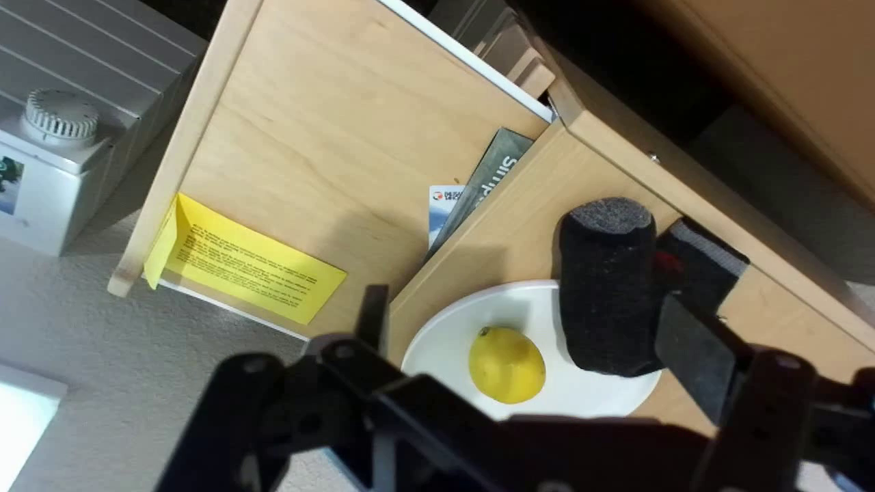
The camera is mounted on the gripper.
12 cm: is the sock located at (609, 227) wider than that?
nope

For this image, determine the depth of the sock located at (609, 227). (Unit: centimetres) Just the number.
39.4

